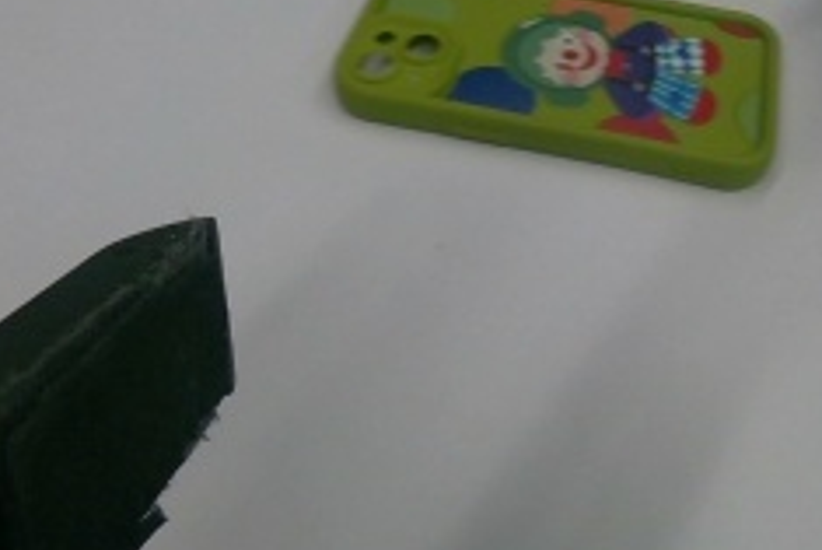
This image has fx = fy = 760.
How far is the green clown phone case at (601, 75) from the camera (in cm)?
26.2
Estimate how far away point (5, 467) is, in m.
0.054
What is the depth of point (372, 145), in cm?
25.1
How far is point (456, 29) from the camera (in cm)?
27.1
